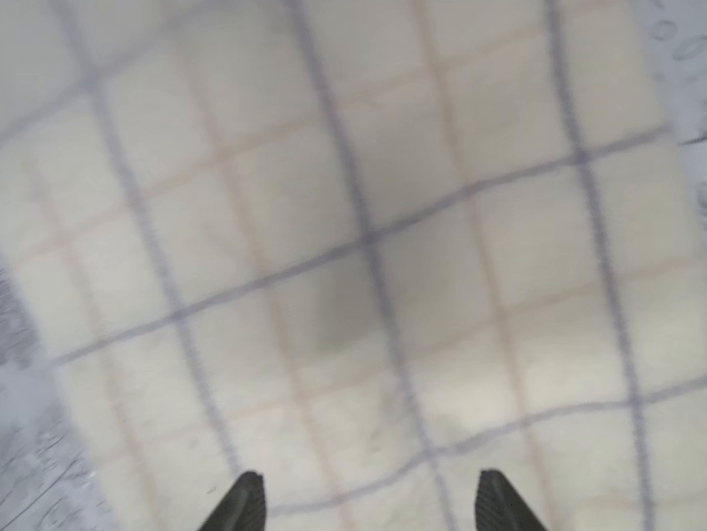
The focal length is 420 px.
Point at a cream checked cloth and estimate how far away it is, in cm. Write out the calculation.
Pixel: (295, 115)
Edge pixels: (22, 292), (655, 99)
Span in pixels = sqrt((655 - 22)^2 + (292 - 99)^2) = 662 px
True span ≈ 20.6 cm
Depth = focal length * true span / span in pixels = 420 * 20.6 / 662 = 13.1 cm
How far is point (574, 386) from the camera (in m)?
0.128
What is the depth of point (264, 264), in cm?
12.7
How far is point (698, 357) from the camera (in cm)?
12.4
